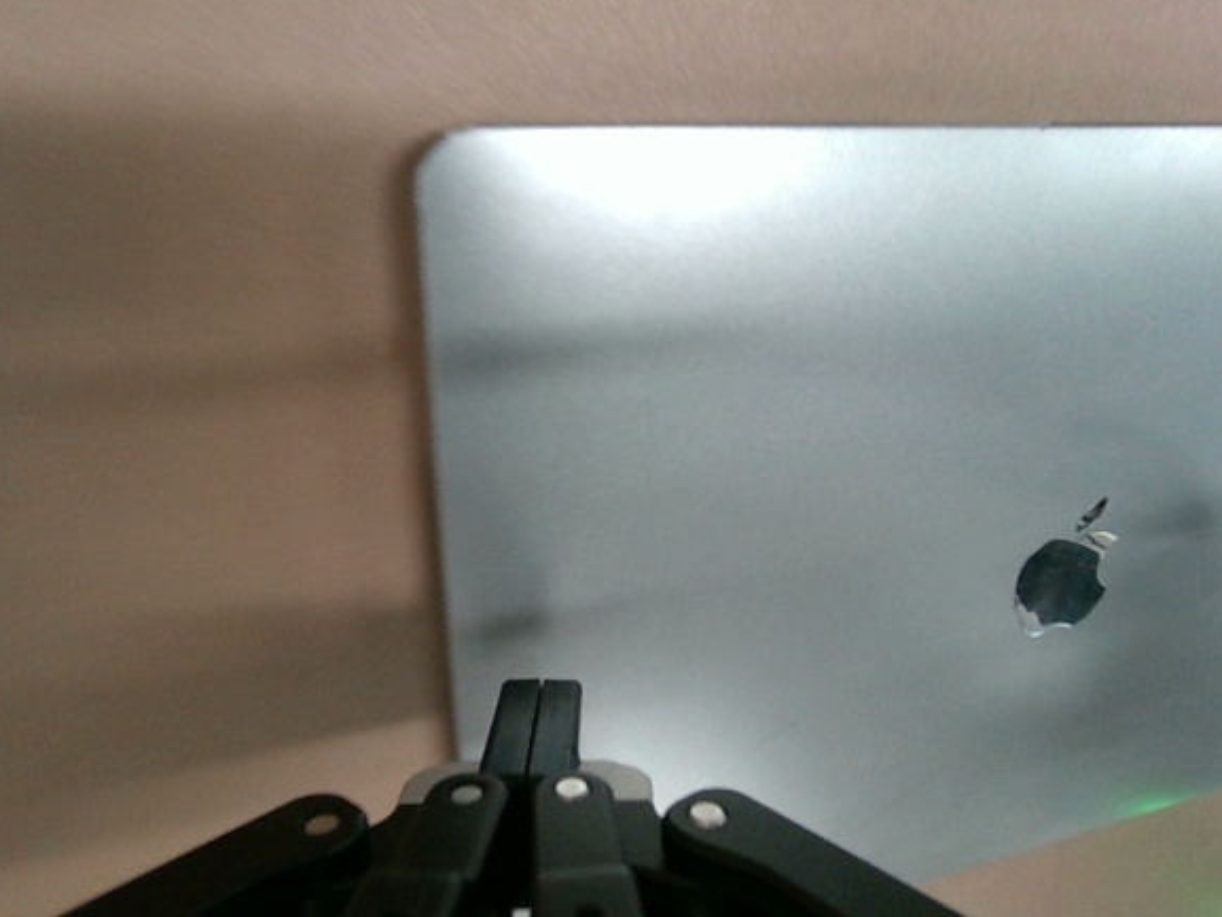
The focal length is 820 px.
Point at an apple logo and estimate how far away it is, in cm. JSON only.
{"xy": [1059, 587], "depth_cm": 21.3}
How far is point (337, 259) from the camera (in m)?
0.137
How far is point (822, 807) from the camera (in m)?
0.217
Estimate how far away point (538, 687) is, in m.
0.156
